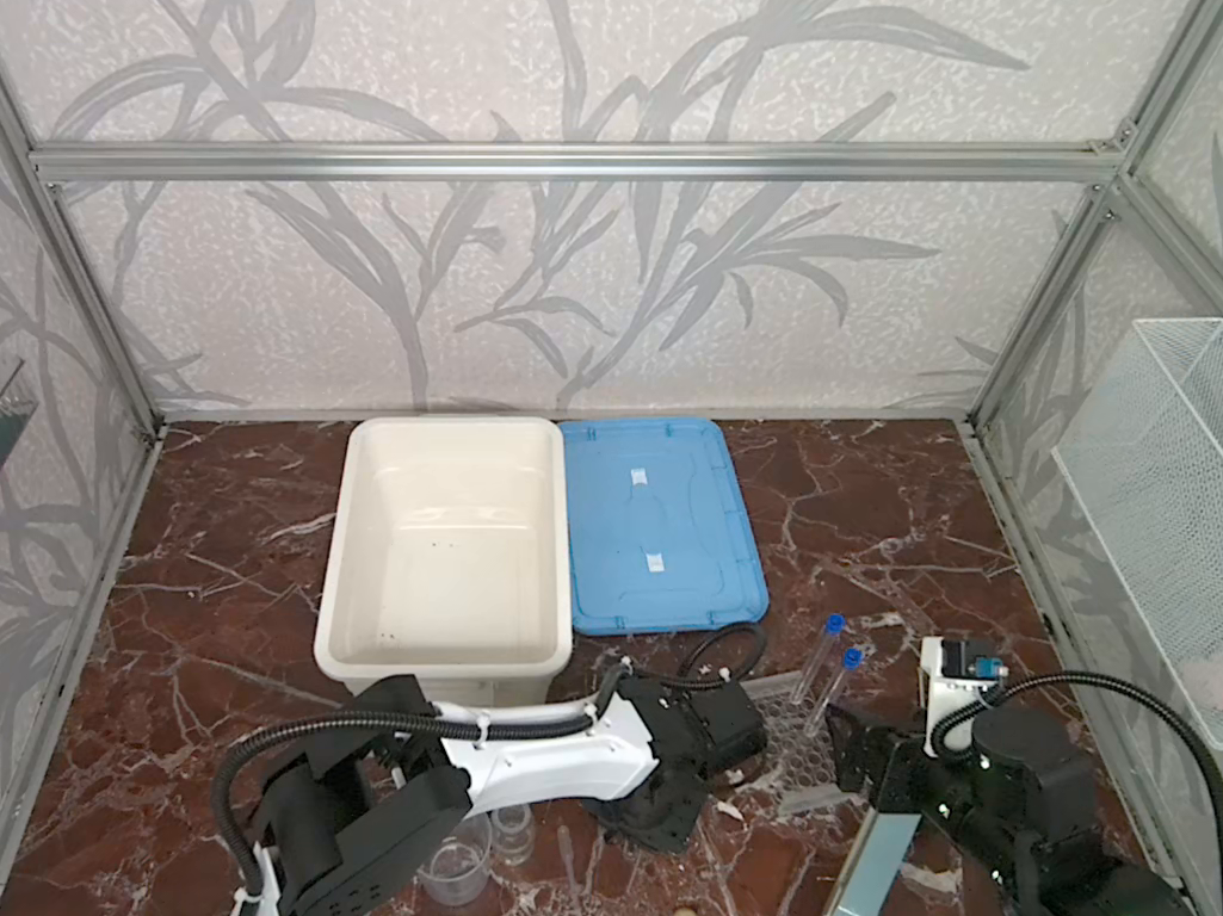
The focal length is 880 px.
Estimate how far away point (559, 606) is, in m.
0.837
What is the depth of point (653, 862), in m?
0.854
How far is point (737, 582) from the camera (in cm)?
106.1
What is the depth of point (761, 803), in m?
0.890
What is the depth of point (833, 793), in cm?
87.9
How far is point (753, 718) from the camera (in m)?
0.702
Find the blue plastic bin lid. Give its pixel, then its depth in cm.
(681, 555), 108.0 cm
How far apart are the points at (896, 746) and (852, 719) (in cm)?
4.4
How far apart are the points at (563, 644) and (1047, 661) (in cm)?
59.5
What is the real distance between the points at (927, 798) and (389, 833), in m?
0.419
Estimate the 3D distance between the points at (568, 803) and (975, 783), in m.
0.416
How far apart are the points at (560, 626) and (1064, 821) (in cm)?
41.9
